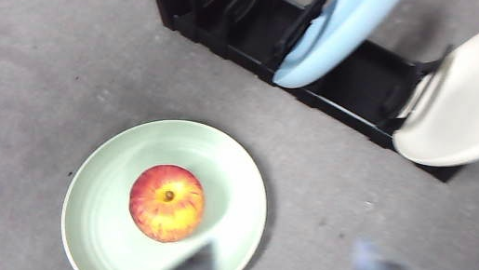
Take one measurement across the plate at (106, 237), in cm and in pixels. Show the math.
Actual size ~ 19.8 cm
Edge pixels: (62, 218), (266, 200)
Apparent size = sqrt((266 - 62)**2 + (218 - 200)**2) = 205 px
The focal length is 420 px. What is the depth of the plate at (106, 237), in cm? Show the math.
Distance from the camera = focal length * actual size / apparent size = 420 * 19.8 / 205 = 40.6 cm
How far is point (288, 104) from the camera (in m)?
0.506
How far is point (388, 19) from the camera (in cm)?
56.6
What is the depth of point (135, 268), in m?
0.416
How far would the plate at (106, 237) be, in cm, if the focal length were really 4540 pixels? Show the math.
Distance from the camera = focal length * actual size / apparent size = 4540 * 19.8 / 205 = 438.5 cm
